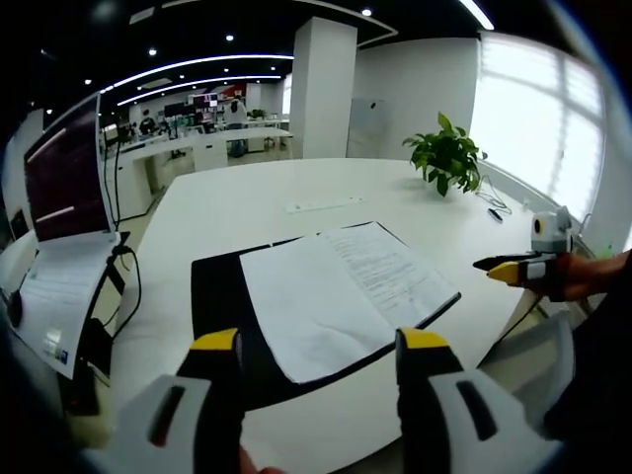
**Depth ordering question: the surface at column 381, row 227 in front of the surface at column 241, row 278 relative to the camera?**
no

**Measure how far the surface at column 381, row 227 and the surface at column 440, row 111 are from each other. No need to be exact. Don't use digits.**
two hundred fifty-four centimetres

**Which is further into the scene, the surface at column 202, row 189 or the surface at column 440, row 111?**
the surface at column 440, row 111

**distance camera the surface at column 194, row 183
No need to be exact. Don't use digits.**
seventy-eight centimetres

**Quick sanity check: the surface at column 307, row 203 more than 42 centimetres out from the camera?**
yes

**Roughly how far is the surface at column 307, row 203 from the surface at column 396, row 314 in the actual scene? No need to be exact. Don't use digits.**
forty-four centimetres

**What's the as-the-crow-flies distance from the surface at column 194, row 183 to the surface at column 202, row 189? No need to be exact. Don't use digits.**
eleven centimetres

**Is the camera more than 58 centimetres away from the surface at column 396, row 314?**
no

